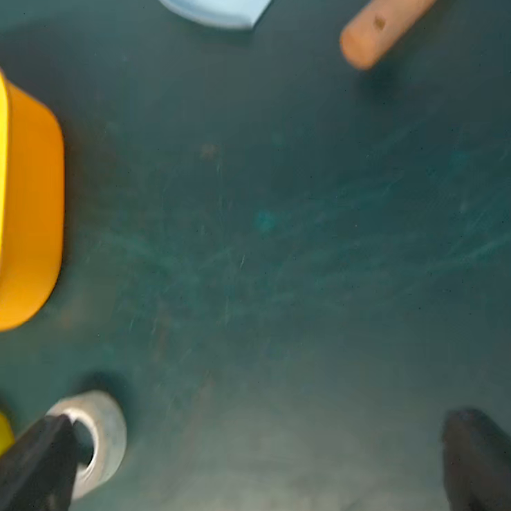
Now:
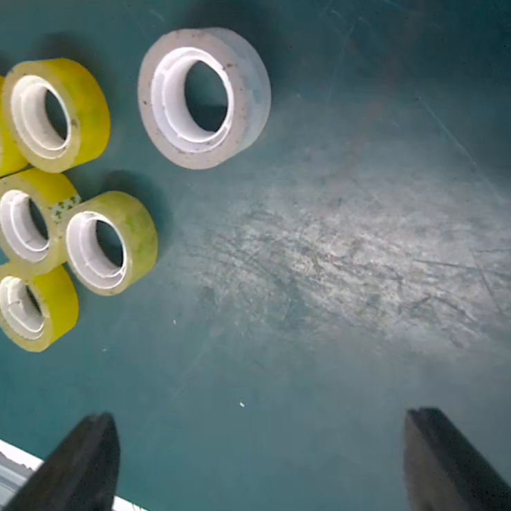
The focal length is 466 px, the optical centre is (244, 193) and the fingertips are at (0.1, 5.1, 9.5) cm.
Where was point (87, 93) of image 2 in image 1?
[0, 436]
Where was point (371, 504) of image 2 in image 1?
out of view
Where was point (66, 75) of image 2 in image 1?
out of view
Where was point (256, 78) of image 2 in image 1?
[115, 429]
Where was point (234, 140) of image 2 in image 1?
[96, 475]
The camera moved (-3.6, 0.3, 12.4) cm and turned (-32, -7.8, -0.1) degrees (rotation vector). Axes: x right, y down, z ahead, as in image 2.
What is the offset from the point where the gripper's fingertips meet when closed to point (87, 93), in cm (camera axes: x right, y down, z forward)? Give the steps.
Match in image 1: (0, 436)
Lens distortion: small, but non-square pixels can throw off triangulation
Depth: about 20.3 cm
Right of the camera: about -6.9 cm
Down from the camera: about -4.0 cm
Offset = (right, down, depth) - fingertips = (-6.9, -4.0, 20.3) - (0.1, 5.1, 9.5) = (-7.0, -9.1, 10.8) cm
Would closing now pinch that exact spot? no
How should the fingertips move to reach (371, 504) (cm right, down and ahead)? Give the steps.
Match in image 1: out of view, so can't triangulate
Depth: about 19.8 cm
Right of the camera: about 5.4 cm
Down from the camera: about 12.4 cm
Offset = (right, down, depth) - fingertips = (5.4, 12.4, 19.8) - (0.1, 5.1, 9.5) = (5.3, 7.3, 10.3) cm
Would closing now pinch that exact spot? no
